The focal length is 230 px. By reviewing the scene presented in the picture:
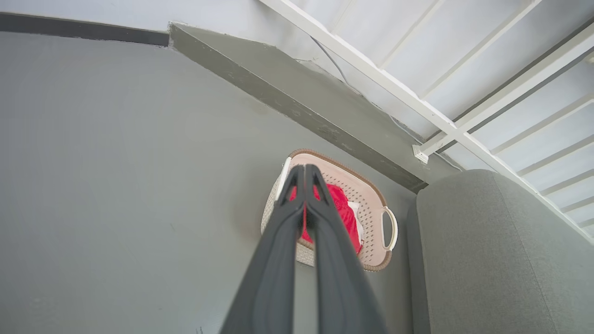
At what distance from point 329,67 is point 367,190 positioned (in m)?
0.635

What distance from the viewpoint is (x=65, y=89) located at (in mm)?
475

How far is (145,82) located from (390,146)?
0.838 m

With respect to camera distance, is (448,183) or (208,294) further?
(448,183)

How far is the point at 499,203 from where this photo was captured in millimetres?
499

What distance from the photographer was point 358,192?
1.973 ft

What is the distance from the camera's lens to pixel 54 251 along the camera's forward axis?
33.1 centimetres

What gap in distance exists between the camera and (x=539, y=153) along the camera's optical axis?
0.863 meters

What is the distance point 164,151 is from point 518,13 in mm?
964

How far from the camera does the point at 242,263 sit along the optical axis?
46.3cm

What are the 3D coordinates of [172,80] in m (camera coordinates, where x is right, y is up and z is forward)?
(-0.350, 0.224, 0.634)

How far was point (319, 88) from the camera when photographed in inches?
33.95

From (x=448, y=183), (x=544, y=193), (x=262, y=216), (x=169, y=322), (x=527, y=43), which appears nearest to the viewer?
(x=169, y=322)

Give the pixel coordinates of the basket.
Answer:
(371, 232)

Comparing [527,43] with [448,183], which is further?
[527,43]

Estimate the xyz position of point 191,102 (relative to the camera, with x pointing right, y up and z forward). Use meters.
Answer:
(-0.291, 0.158, 0.627)

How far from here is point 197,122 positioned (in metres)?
0.600

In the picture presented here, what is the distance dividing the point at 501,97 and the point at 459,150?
0.416 meters
